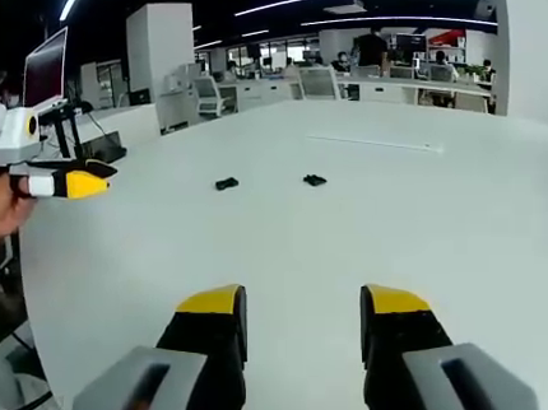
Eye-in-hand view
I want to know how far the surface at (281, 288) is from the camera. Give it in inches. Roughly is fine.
8 in
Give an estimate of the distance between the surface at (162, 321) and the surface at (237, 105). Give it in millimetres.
3270 mm
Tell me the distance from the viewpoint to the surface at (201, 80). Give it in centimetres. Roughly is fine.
336 cm
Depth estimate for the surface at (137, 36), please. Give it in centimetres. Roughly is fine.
389 cm
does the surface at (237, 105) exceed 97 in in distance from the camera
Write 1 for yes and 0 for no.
1
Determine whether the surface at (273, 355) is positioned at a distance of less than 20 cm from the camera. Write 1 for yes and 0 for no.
1
